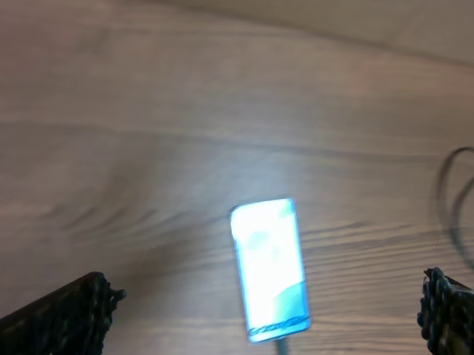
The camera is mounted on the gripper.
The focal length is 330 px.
Tell me the gap between the fingertips and the phone located at x=263, y=219.
A: 6.5 inches B: 2.0 inches C: 3.6 inches D: 11.7 inches
D: 11.7 inches
